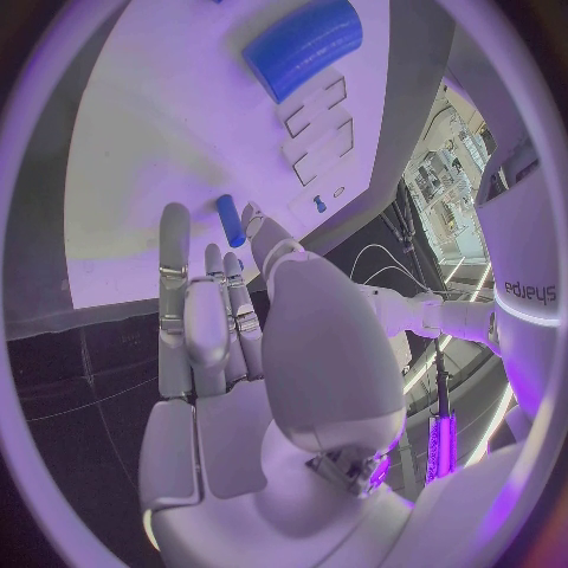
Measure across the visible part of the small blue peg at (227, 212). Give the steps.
Real size: about 4.4 cm
Opposite edges: (222, 195), (239, 246)
Apparent size = sqrt((239 - 222)^2 + (246 - 195)^2) = 54 px
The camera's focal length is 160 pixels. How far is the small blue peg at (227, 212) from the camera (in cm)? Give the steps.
Depth = focal length * real size / apparent size = 160 * 4.4 / 54 = 13.0 cm
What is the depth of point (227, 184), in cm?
13.2
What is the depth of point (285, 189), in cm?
18.3
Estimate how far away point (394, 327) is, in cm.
34.3
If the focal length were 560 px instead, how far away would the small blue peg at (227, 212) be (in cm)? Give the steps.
Depth = focal length * real size / apparent size = 560 * 4.4 / 54 = 45.6 cm
